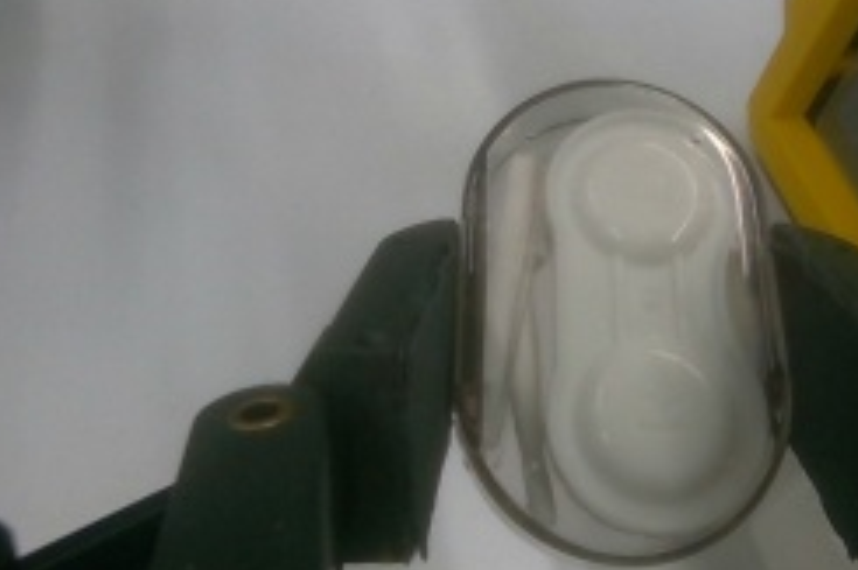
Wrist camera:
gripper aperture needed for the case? approximately 3.6 centimetres
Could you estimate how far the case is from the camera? approximately 8.1 centimetres
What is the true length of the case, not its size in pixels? approximately 5.6 centimetres
